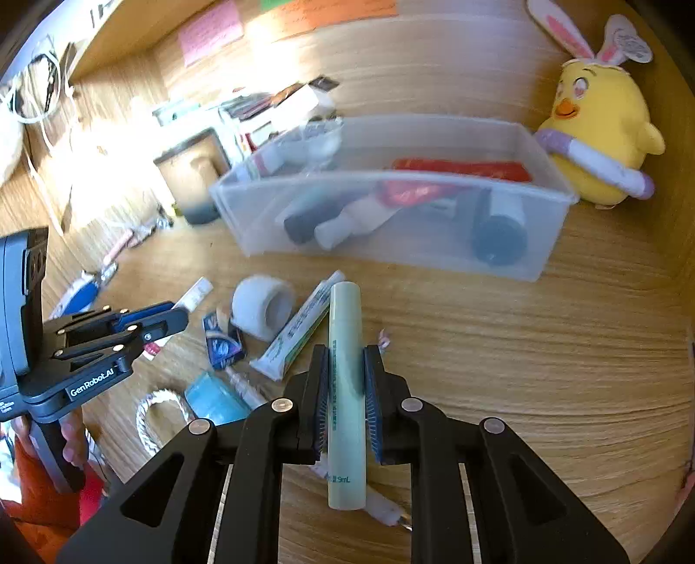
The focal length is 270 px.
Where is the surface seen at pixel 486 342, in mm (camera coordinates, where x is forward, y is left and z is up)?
(139, -84, -32)

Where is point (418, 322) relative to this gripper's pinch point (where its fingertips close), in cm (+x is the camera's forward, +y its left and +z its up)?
(3.1, -4.6, 1.5)

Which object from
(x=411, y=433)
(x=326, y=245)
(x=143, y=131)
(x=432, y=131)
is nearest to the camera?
(x=411, y=433)

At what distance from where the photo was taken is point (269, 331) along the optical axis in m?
0.158

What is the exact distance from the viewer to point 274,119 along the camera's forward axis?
308 mm

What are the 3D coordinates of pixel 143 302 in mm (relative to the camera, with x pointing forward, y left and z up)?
(238, 220, -16)

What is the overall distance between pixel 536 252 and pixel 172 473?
204 mm

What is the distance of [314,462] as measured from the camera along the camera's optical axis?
61 millimetres

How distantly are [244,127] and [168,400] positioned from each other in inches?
13.12

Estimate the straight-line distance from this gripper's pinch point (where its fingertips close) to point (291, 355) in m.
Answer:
0.039

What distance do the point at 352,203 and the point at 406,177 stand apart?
4.1cm

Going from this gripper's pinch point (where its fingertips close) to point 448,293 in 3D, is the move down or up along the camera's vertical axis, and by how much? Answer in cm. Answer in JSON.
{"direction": "up", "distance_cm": 3.3}

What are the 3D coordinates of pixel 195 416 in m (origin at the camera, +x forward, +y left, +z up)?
(0.139, 0.094, -0.083)

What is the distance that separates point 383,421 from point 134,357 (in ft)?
0.501

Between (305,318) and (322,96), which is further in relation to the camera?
(322,96)

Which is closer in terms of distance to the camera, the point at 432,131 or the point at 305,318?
the point at 305,318

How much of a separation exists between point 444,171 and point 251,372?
22.5 cm

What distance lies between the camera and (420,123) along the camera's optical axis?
0.231 metres

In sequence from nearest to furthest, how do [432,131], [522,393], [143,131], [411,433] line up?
[411,433] → [522,393] → [432,131] → [143,131]

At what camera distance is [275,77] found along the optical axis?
1.050ft

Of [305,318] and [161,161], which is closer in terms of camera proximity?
[305,318]

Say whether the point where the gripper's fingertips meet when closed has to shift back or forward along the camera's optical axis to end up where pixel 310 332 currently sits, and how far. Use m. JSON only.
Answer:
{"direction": "forward", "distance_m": 0.033}

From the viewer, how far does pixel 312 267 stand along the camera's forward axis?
0.213m

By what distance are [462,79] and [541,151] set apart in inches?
8.25

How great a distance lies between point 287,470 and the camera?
0.372ft

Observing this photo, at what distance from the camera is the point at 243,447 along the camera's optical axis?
0.180 ft

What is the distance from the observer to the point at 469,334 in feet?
0.477
